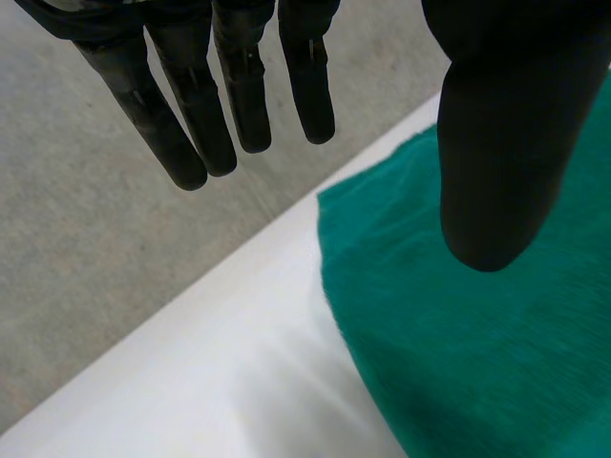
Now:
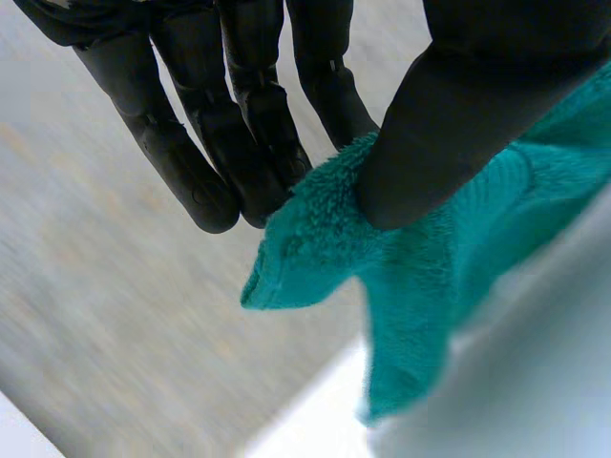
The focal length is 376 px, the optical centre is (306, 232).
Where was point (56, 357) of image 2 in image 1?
out of view
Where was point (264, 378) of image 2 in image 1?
[113, 304]
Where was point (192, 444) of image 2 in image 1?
[28, 368]
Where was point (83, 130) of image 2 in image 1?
out of view
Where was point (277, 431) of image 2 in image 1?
[116, 352]
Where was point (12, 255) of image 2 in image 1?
out of view
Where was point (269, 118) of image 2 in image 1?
moved
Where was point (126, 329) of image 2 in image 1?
out of view
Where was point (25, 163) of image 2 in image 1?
out of view
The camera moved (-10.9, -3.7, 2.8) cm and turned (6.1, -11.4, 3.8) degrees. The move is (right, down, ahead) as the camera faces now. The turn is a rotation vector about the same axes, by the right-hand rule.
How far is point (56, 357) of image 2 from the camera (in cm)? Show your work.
Match in image 1: out of view, so can't triangulate
Estimated depth ≈ 52.1 cm
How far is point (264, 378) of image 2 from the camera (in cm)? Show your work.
Match in image 1: (113, 304)
Lens distortion: small
Corrected for the turn = (113, 304) rotated by (-6.1, 11.4, -3.8) degrees = (202, 349)
Parallax in x = 202 - 264 = -62 px
Pixels from centre = 202 - 306 = -104 px
Depth = (focal length * move right - pixels from centre * move ahead) / parallax = (376 * (-10.9) - (-104) * 2.8) / (-62) = (-4098.4 - (-291.2)) / (-62) = -3807.2 / (-62) = 61.4 cm
